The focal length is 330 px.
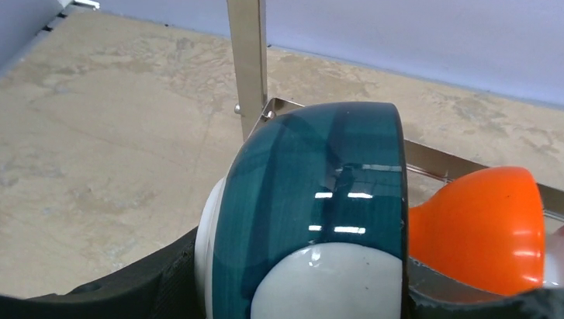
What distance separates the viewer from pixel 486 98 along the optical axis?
380 mm

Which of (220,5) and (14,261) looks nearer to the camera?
(14,261)

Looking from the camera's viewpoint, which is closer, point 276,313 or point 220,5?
point 276,313

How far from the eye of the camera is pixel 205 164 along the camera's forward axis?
0.311 m

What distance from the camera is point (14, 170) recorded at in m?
0.300

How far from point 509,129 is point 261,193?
14.69 inches

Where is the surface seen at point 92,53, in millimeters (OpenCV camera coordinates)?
(-214, -120, 391)

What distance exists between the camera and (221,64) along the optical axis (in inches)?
15.42

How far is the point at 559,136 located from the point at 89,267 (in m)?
0.478

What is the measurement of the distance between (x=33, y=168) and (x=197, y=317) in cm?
26.8

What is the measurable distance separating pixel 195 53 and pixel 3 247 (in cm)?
26.0

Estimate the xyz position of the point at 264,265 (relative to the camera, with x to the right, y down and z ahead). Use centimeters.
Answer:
(-0.4, 2.6, 8.2)

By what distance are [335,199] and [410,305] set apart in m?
0.030

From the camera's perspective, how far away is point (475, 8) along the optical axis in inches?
13.50

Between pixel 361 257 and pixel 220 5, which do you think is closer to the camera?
pixel 361 257

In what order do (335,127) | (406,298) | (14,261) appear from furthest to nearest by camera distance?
(14,261) → (335,127) → (406,298)

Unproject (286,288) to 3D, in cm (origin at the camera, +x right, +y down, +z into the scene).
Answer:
(0.1, 3.1, 7.9)

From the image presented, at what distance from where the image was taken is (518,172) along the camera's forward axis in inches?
6.33

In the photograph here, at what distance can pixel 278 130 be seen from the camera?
0.104m

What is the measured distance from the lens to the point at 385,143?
0.092 meters

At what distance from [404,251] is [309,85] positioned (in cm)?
31.9

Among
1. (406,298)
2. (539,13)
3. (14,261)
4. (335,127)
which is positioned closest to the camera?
(406,298)

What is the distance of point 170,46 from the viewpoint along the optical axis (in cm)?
40.6
